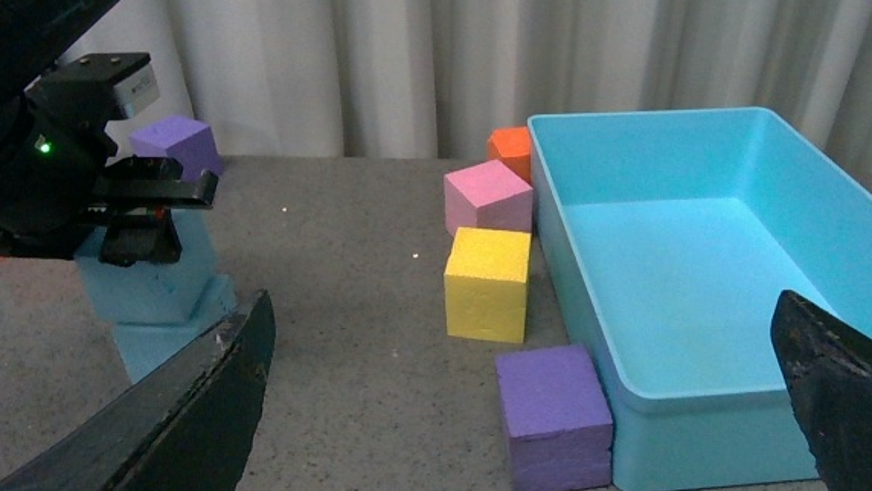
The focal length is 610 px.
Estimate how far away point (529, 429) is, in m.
0.333
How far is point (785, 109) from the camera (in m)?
0.705
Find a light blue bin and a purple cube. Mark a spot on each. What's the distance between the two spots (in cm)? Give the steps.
Light blue bin: at (679, 217), depth: about 60.2 cm
Purple cube: at (557, 418), depth: about 33.7 cm
Offset across the image: about 18.7 cm
Depth offset = 60.2 - 33.7 = 26.5 cm
Straight-line distance = sqrt(offset across the image^2 + depth offset^2) = sqrt(18.7^2 + 26.5^2) = 32.4 cm
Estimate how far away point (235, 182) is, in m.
0.673
